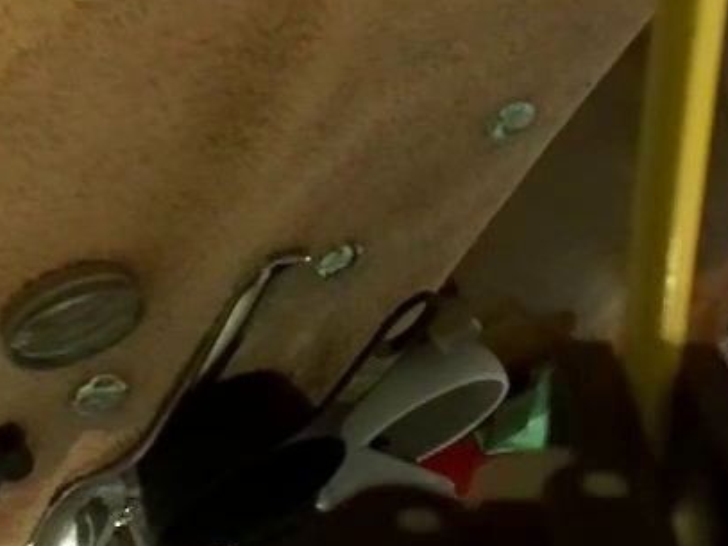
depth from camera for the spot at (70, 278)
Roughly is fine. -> 15in
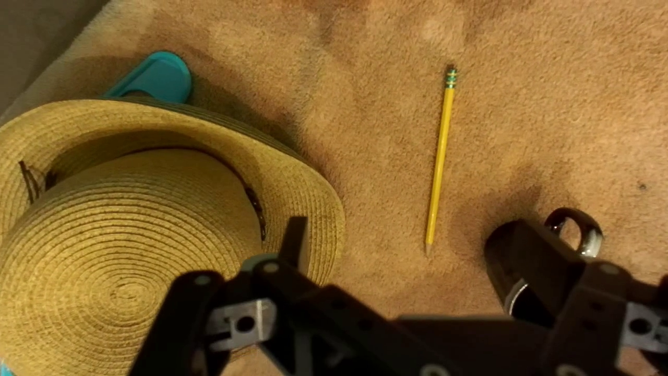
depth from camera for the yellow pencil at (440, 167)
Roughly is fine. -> 13in
